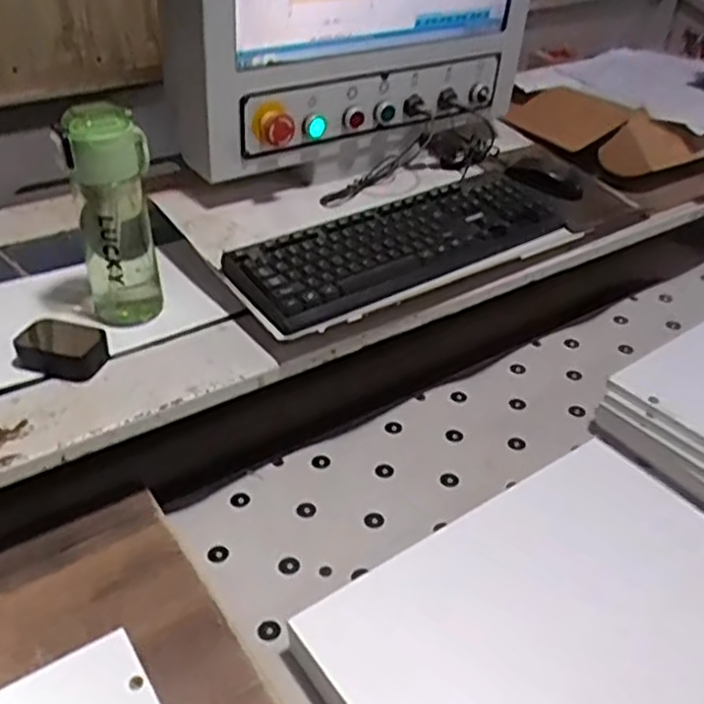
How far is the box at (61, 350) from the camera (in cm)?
75.3
